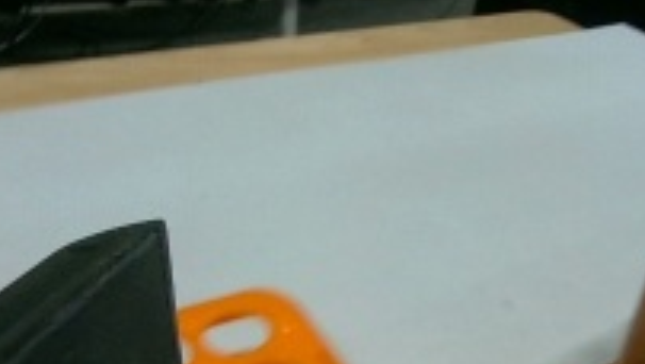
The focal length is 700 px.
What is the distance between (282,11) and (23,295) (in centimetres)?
186.8

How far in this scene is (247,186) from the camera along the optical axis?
34.9 cm

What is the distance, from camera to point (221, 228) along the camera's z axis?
1.047 ft

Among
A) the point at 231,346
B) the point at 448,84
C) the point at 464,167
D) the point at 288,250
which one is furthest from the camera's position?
the point at 448,84

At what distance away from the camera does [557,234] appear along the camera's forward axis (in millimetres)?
330

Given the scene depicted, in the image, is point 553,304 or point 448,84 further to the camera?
point 448,84

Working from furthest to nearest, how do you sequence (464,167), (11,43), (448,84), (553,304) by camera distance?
(11,43) → (448,84) → (464,167) → (553,304)

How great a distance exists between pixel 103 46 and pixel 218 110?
1711 millimetres

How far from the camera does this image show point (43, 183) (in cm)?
34.2

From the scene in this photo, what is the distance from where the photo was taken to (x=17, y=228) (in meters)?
0.312

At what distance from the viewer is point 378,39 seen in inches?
22.97

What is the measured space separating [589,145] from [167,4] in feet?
6.691

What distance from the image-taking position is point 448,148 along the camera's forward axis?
396mm

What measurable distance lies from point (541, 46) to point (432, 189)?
25.5 cm

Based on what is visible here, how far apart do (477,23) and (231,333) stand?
17.88 inches

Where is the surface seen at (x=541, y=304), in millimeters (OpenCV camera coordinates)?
(94, 53, 285)

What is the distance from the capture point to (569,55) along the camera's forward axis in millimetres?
537

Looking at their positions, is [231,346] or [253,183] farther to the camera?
[253,183]

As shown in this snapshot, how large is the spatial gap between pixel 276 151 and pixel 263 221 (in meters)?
0.065

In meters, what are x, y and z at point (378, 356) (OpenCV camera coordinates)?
(0.021, 0.065, 0.257)

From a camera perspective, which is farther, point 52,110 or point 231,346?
point 52,110

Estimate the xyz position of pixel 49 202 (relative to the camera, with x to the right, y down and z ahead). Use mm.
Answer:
(-118, 10, 329)

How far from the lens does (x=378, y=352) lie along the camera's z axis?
0.847 ft
